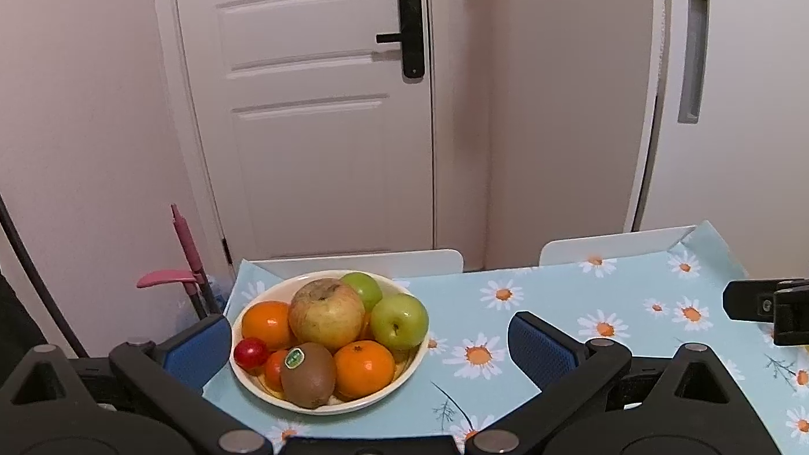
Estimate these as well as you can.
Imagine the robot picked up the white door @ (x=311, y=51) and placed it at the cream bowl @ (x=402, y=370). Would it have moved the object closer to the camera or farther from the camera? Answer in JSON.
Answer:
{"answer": "closer"}
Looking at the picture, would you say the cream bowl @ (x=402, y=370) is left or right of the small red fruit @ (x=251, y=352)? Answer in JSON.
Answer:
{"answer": "right"}
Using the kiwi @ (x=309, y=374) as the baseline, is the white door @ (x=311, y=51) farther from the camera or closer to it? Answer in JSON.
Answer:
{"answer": "farther"}
